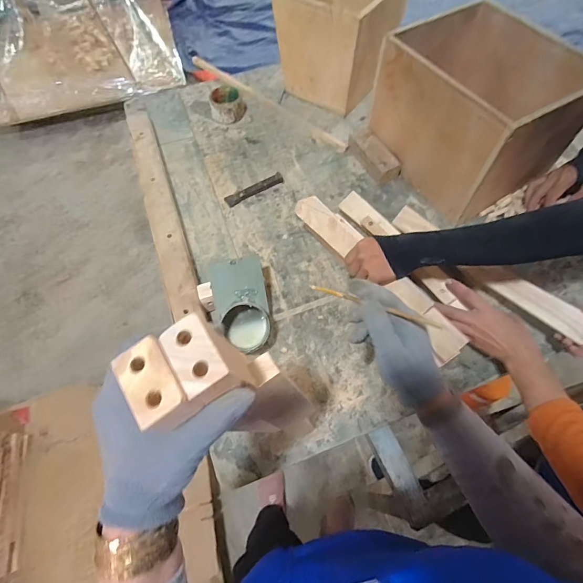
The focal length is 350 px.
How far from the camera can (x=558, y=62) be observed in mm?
628

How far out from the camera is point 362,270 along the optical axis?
0.57 metres

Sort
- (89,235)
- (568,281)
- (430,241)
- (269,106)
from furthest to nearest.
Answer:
(89,235) > (269,106) > (568,281) > (430,241)

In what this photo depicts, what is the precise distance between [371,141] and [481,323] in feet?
1.66

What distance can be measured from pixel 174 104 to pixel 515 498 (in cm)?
109.5

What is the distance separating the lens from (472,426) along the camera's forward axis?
338mm

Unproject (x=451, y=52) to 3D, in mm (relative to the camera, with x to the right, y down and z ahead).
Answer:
(384, -574, 847)

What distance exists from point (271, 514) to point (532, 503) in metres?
0.91

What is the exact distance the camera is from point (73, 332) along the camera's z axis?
5.084ft

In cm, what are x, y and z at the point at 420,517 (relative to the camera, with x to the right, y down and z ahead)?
(19.6, 34.1, 53.3)

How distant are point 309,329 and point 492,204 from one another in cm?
47.3

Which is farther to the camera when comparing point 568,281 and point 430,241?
point 568,281

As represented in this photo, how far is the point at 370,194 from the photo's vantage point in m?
0.79

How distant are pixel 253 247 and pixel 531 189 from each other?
1.916 ft

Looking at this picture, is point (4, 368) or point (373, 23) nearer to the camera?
point (373, 23)

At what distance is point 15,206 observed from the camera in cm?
195.9

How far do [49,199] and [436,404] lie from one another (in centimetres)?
229.2

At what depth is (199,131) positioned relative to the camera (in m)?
0.92

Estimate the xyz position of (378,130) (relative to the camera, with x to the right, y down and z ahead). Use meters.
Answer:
(0.201, -0.370, 0.811)

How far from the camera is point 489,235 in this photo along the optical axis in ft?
1.58

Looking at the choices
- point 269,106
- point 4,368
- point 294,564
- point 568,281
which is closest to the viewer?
point 294,564

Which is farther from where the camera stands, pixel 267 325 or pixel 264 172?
pixel 264 172

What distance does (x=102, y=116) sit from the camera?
2317 millimetres
